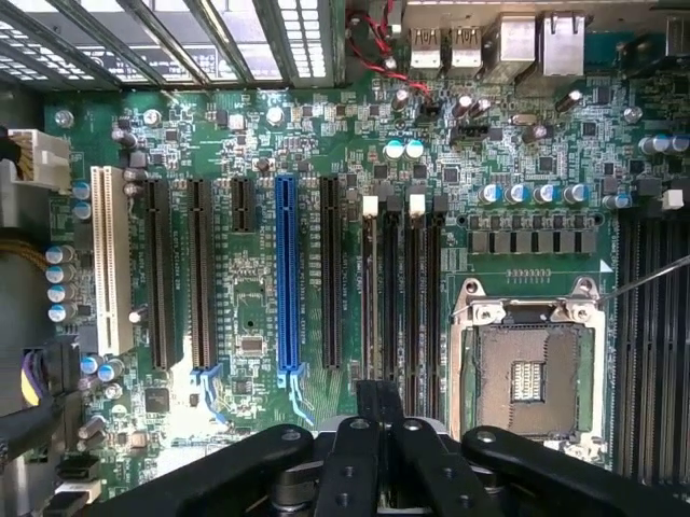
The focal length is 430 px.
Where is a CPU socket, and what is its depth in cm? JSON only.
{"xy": [529, 376], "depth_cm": 20.7}
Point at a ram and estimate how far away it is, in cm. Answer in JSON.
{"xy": [374, 301], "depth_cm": 20.4}
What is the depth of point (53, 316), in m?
0.196
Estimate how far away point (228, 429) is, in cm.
20.9
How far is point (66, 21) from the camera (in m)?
0.139
